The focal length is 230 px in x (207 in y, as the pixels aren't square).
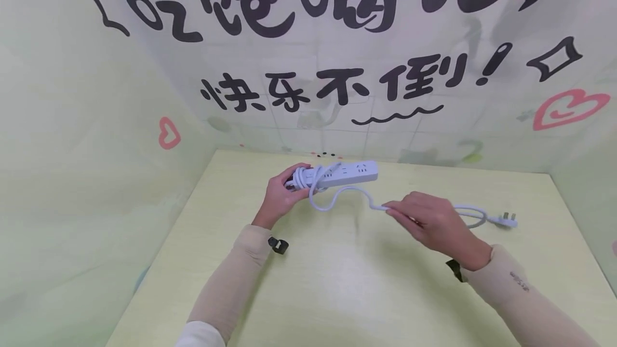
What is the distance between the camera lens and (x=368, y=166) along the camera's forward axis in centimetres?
47.7

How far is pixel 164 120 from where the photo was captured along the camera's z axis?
0.524 meters

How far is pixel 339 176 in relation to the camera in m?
0.470

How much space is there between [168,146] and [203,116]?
0.133m

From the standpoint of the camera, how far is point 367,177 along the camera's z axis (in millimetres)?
468

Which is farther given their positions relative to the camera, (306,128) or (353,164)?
(306,128)

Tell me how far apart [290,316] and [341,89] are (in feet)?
1.791

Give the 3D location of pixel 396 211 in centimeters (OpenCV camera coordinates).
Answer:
(12.4, 7.0, 36.2)

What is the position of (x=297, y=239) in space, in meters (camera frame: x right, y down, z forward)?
(-0.049, 0.188, 0.575)

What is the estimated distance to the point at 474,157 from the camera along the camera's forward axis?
2.076 feet

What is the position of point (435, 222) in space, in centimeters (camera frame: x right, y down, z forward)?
(16.5, 7.8, 31.9)

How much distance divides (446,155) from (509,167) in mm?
171

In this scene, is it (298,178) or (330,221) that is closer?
(298,178)

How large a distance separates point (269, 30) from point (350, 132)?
0.315 metres

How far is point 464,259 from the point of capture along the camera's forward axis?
31.9 cm

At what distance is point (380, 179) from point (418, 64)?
1.129ft

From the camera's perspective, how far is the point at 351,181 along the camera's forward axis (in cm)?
47.5

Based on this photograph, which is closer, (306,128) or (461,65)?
(461,65)

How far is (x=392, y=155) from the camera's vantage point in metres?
0.666

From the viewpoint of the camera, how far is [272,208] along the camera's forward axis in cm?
45.8

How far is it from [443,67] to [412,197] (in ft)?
0.936
